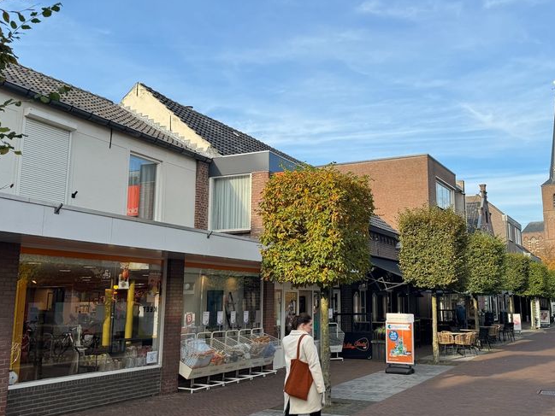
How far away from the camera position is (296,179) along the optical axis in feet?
37.7

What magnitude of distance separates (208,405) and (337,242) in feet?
12.7

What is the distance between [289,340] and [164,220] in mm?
9559

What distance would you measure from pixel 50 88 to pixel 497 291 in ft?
75.5

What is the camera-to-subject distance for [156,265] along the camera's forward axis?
1303 cm

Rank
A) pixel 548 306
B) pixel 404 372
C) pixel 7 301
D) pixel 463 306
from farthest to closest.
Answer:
pixel 548 306
pixel 463 306
pixel 404 372
pixel 7 301

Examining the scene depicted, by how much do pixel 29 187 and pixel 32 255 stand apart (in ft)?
9.25

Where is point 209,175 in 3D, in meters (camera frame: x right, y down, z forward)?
(-2.02, -0.99, 18.37)

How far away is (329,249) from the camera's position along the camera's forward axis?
1102 cm

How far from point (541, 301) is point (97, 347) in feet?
185

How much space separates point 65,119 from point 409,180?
25.1m

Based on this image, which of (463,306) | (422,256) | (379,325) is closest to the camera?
(422,256)

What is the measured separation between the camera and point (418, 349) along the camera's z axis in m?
23.5

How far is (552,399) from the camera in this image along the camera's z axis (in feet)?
38.2

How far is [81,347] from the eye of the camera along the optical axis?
11379mm

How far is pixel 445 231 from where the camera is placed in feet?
62.2

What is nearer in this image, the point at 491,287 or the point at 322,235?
the point at 322,235

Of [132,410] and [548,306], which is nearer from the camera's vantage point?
[132,410]

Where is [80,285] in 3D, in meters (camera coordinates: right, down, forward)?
(-3.61, 1.43, 11.51)

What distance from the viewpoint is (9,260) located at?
32.0 feet

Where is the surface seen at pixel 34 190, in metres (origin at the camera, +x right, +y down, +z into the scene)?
(-4.96, -0.38, 12.83)

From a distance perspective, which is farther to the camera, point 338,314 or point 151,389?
point 338,314

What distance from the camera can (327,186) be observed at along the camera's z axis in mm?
11189
